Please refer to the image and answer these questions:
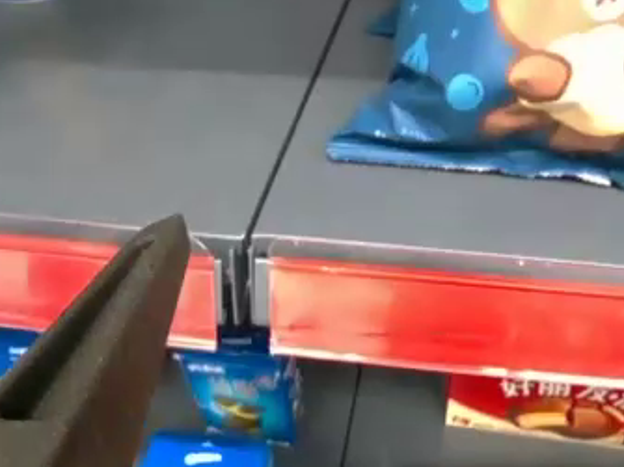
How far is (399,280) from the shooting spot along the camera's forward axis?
243 millimetres

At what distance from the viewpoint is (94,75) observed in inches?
14.89

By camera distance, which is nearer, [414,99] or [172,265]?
[172,265]

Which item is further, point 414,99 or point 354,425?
point 354,425

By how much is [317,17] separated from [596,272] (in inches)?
10.98

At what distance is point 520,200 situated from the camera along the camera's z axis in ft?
0.894

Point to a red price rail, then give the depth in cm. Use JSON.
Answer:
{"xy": [537, 324], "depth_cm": 23.4}

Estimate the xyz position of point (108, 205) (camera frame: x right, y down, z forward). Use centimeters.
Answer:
(-9.0, -1.2, 28.5)

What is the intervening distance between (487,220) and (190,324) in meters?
0.137

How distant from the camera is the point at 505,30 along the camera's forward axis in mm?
252

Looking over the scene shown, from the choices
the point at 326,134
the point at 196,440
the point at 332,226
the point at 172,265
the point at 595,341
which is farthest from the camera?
the point at 196,440

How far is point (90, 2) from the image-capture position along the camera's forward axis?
18.07 inches

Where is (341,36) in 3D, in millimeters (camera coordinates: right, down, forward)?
(21, -130, 406)

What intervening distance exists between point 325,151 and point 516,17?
0.364ft

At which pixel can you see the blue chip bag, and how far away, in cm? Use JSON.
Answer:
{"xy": [598, 51], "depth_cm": 24.4}

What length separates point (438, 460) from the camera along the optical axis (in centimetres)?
62.3

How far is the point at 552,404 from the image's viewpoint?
0.592m

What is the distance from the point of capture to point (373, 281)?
0.805ft

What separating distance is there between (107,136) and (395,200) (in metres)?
0.156
